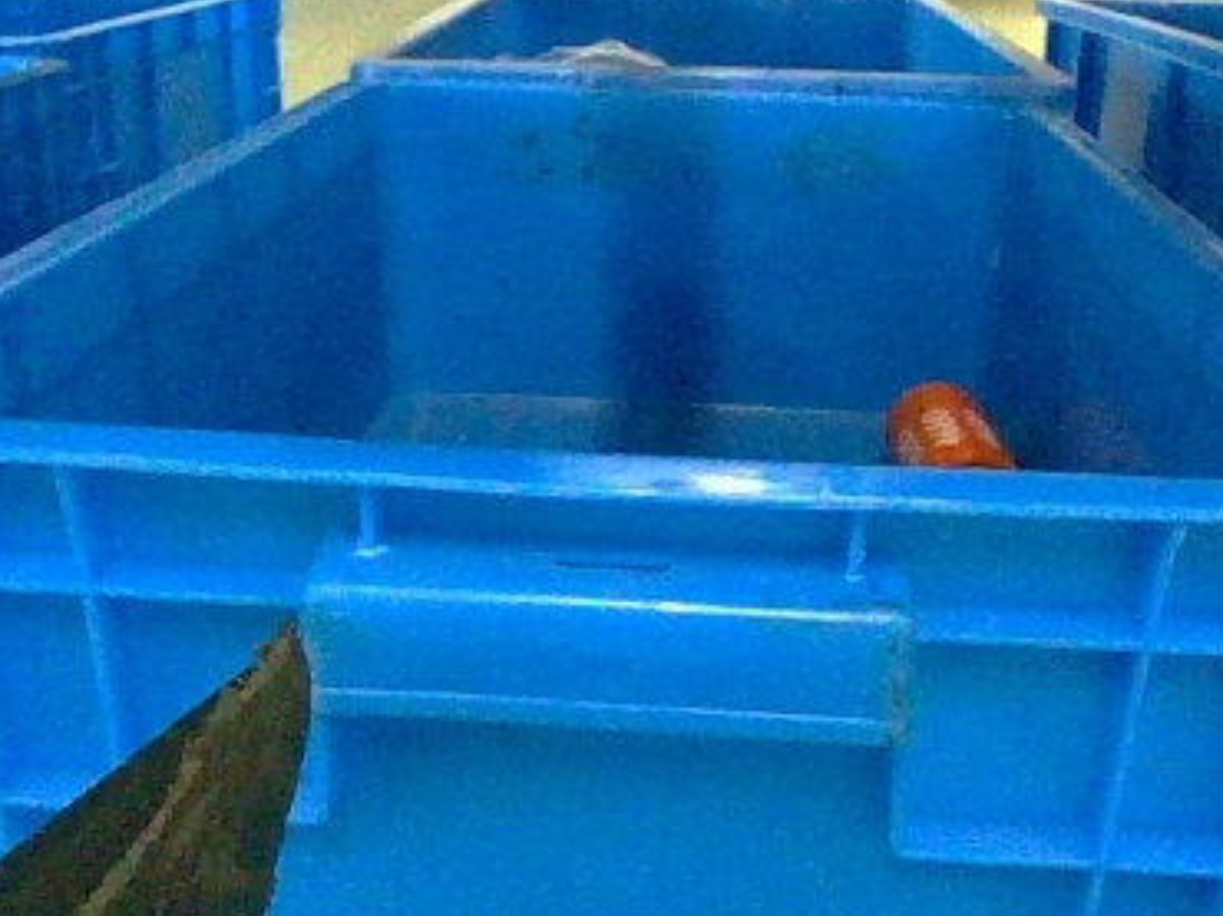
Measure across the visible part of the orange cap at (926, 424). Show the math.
True size: about 4.3 cm
Edge pixels: (887, 424), (989, 424)
Apparent size = 989 - 887 = 102 px
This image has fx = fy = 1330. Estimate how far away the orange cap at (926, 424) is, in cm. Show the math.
Distance = focal length * true size / apparent size = 1330 * 4.3 / 102 = 56.1 cm
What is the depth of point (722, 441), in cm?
62.8
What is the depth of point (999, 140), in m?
0.613
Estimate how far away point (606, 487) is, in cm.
22.1
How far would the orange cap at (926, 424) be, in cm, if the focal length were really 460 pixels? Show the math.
Distance = focal length * true size / apparent size = 460 * 4.3 / 102 = 19.4 cm
